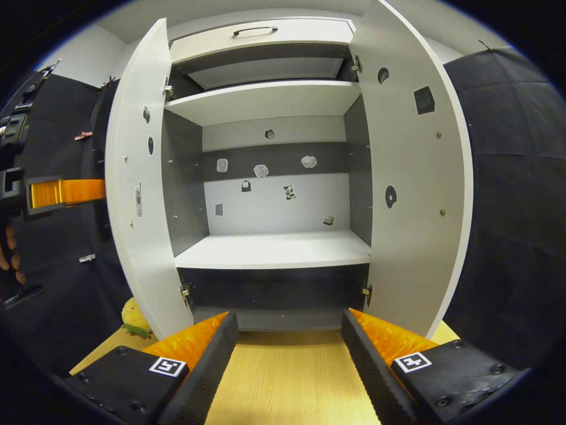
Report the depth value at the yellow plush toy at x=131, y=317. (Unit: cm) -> 43.1 cm.
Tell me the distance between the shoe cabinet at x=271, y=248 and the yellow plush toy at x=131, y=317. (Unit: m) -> 0.496 m.
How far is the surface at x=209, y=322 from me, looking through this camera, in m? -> 0.127 m.
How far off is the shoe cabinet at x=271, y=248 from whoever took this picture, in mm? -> 511 mm.
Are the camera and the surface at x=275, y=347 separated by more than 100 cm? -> No.
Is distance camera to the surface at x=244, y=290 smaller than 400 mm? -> No.
